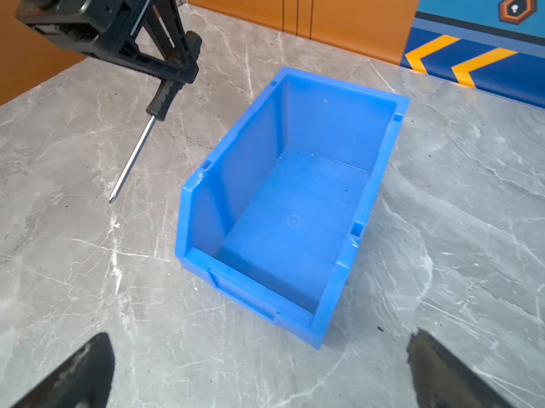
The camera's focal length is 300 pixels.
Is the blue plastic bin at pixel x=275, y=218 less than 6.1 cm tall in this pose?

No.

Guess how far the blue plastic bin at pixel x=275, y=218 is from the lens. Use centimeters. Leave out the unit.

36.5

